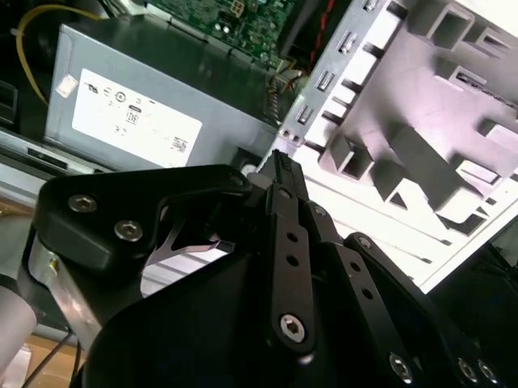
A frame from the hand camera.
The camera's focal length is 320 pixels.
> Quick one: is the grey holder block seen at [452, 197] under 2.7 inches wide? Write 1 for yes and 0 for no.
1
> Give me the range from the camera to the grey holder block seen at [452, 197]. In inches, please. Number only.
10
